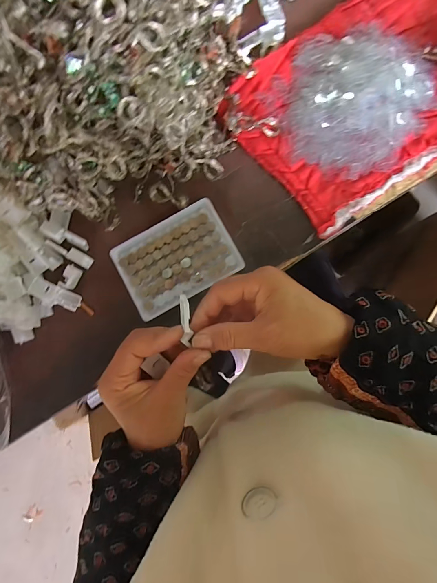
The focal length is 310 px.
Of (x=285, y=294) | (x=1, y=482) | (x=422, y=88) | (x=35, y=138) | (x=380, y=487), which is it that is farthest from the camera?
(x=1, y=482)

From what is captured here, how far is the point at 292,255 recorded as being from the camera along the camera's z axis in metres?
0.35

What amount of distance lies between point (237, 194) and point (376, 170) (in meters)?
0.16

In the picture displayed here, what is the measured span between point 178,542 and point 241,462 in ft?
0.22

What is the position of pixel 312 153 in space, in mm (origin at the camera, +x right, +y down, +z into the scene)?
(108, -160, 358)

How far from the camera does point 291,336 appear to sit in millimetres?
233

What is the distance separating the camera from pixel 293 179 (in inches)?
14.02

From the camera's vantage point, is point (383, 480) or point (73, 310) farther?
point (73, 310)

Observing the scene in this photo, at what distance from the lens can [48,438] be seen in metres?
1.09

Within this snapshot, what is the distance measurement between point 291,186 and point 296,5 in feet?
0.78

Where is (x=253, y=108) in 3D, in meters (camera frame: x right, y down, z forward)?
(0.042, -0.218, 0.369)

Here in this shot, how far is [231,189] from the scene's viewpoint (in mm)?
369

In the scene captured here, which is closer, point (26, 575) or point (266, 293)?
point (266, 293)

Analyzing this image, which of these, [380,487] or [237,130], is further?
[237,130]

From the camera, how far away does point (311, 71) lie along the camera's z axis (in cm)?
36.2

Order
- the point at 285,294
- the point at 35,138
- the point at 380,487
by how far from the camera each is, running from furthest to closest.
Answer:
the point at 35,138 → the point at 285,294 → the point at 380,487

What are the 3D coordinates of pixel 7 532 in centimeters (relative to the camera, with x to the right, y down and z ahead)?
(-74.6, 85.2, 109.5)

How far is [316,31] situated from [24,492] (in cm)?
148.0

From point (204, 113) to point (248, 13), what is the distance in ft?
0.53

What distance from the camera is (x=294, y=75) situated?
0.37 m

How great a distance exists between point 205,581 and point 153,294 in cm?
24.7

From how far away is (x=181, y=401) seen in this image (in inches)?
10.27

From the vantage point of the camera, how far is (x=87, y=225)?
0.37m
